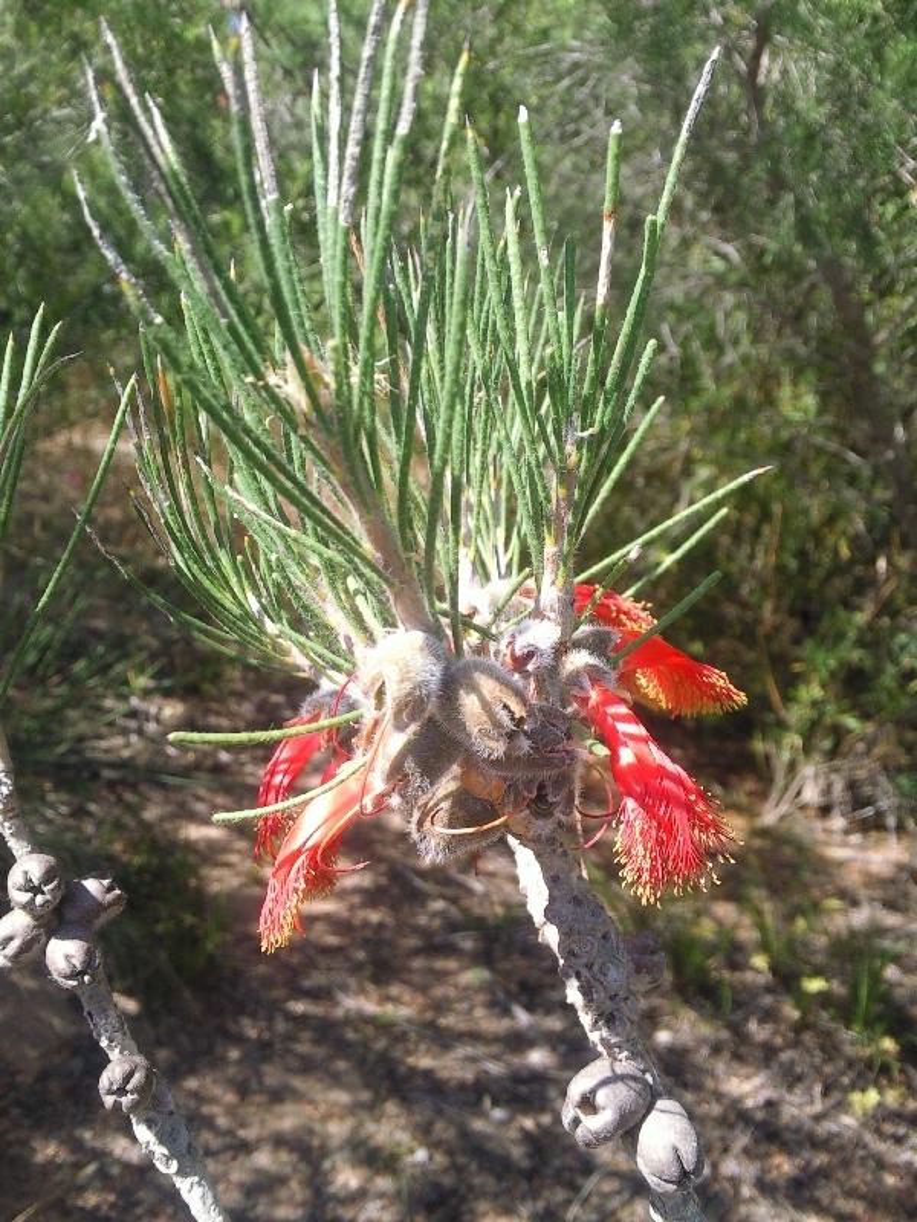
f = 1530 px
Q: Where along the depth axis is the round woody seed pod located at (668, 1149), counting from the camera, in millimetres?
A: 222 mm
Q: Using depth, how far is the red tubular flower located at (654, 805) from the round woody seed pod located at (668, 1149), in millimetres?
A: 50 mm
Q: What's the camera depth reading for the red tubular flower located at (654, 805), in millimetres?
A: 223 mm
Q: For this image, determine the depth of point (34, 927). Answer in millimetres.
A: 225 mm
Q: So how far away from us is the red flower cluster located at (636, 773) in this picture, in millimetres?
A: 223 mm
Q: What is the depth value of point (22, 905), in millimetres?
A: 223 mm
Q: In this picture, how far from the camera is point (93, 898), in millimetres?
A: 231 mm
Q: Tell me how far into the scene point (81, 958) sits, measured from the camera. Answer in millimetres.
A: 226 mm
